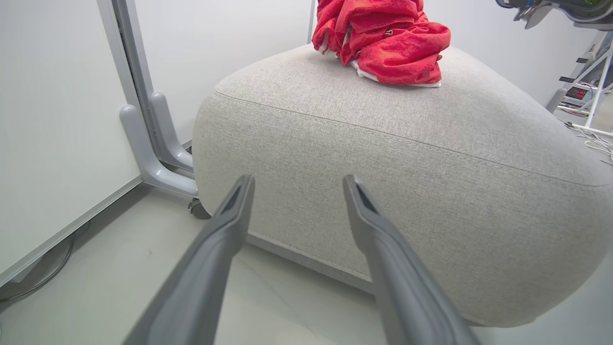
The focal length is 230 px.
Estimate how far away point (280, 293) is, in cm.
43.0
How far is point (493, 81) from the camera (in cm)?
37.2
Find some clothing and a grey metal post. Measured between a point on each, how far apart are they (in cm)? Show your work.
Clothing: pixel (383, 42), depth ≈ 29.1 cm
Grey metal post: pixel (143, 119), depth ≈ 51.1 cm
Difference across the image ≈ 45.9 cm
Depth difference = 51.1 − 29.1 = 22.0 cm
Total distance = √(difference across the image² + depth difference²) = √(45.9² + 22.0²) = 50.9 cm
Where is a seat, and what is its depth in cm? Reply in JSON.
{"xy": [383, 168], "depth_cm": 25.2}
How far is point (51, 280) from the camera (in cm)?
40.0
